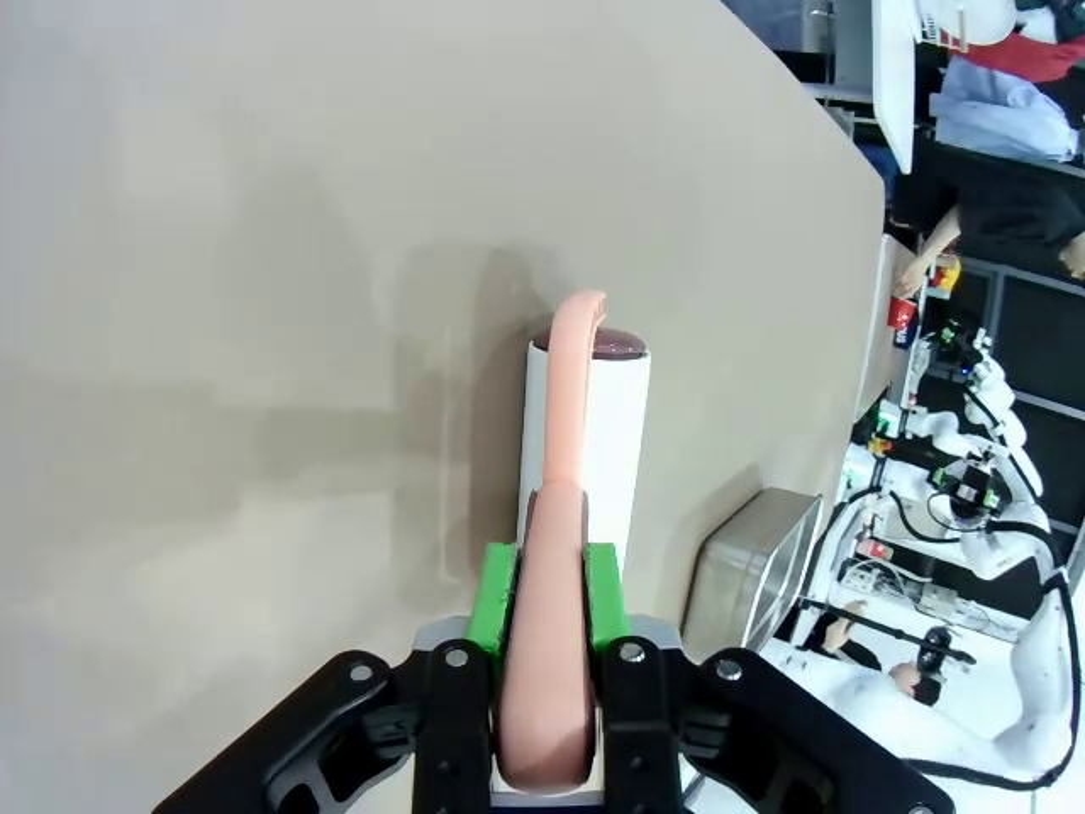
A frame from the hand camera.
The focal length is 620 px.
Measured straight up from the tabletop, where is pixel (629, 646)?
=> 4.0 inches
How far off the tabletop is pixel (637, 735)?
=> 4.6 inches
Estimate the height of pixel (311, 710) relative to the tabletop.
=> 2.8 inches
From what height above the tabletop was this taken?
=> 5.6 inches
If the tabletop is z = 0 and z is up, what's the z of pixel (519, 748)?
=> 3.8 inches
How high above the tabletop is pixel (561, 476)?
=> 2.0 inches
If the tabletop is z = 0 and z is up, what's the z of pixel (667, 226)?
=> 0.0 inches
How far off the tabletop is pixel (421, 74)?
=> 0.0 inches
